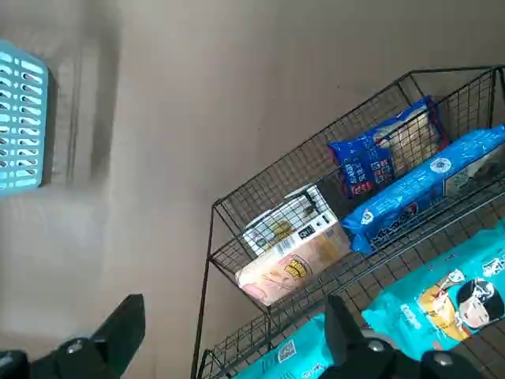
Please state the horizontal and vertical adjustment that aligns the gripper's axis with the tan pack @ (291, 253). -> Right by 2.2 inches, down by 2.1 inches
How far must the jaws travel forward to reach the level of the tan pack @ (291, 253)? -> Approx. 9.2 inches
